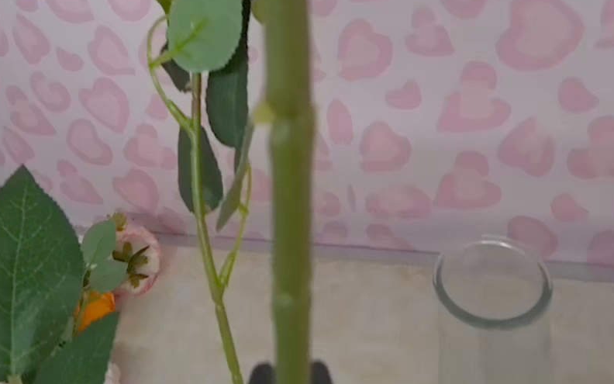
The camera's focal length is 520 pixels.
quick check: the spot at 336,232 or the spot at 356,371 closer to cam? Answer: The spot at 356,371
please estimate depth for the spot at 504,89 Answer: 496 millimetres
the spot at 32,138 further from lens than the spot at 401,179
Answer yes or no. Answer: Yes
